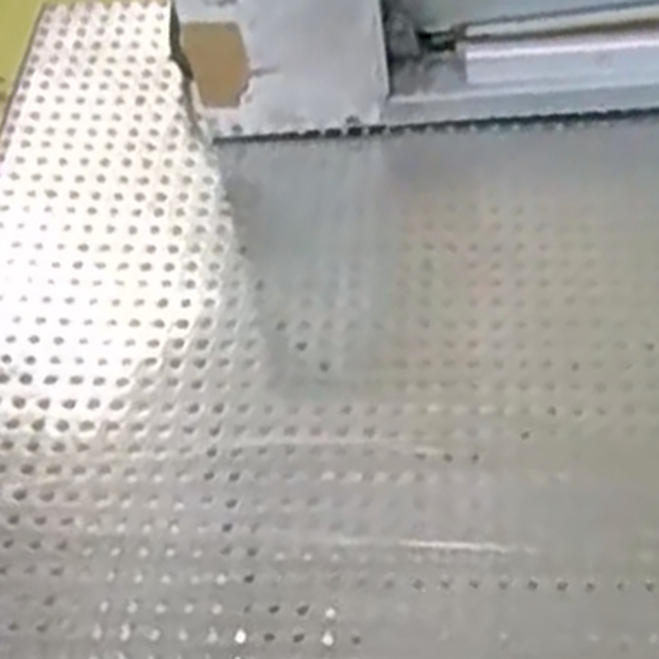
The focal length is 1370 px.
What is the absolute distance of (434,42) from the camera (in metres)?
0.792

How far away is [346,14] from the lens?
718 mm

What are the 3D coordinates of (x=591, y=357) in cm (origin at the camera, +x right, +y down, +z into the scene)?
(13.3, 1.4, 69.9)

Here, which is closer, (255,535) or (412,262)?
(255,535)

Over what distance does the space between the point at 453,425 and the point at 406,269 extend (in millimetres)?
106

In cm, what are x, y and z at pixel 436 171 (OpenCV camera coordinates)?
(6.1, -9.0, 78.1)

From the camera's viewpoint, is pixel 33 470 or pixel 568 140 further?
pixel 568 140

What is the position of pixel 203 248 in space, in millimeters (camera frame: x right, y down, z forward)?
(-70, -45, 769)

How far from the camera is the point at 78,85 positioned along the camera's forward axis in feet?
2.740

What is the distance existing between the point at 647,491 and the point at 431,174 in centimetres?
23.0

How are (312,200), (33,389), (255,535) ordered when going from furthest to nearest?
1. (312,200)
2. (33,389)
3. (255,535)

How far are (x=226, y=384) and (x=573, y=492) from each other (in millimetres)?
181

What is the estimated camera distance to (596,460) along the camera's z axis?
0.662 metres

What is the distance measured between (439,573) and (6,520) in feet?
0.670

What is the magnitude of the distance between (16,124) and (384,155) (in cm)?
22.3

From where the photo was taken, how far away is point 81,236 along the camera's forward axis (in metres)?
0.779

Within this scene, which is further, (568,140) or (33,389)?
(568,140)

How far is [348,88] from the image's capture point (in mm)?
760

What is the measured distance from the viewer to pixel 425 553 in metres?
0.629

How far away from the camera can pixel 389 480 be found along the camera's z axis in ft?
2.143

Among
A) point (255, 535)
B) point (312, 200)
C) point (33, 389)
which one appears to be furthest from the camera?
point (312, 200)

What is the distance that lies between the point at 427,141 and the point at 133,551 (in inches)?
11.89

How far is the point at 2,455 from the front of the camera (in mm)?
672
